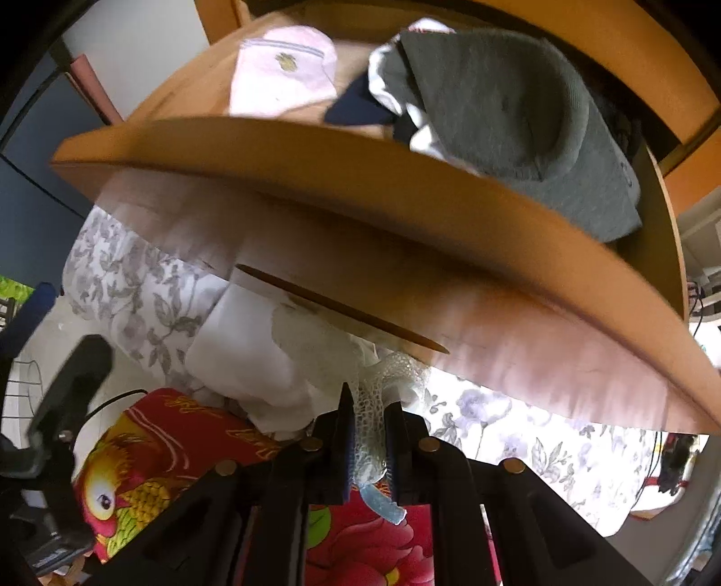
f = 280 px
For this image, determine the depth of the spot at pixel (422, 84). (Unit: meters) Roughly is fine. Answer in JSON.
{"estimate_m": 0.12}

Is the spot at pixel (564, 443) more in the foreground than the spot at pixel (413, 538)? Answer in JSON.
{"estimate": false}

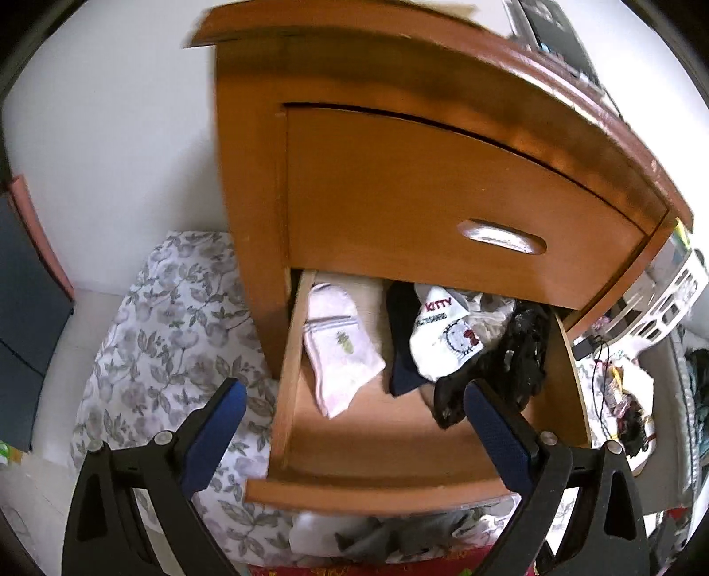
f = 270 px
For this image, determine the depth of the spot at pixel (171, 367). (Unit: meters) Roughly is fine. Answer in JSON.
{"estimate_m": 0.42}

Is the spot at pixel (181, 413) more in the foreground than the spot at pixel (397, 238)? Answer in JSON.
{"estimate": false}

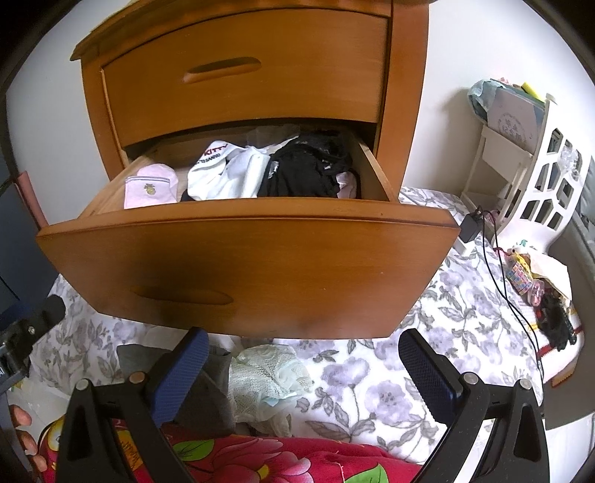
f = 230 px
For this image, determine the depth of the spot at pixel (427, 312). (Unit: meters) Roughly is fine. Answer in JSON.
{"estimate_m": 0.36}

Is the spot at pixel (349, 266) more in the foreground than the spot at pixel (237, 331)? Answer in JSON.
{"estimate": true}

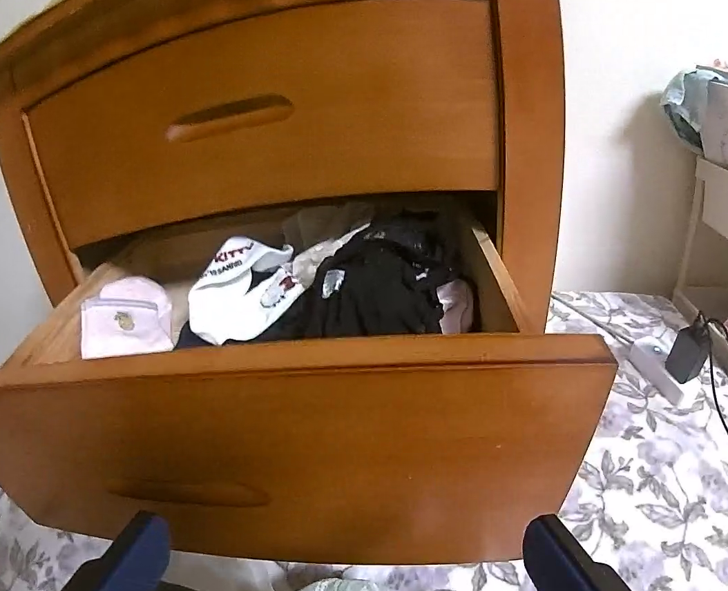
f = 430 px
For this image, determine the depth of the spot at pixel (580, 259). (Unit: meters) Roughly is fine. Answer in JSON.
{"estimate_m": 0.71}

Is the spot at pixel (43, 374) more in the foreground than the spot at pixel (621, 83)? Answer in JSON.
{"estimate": true}

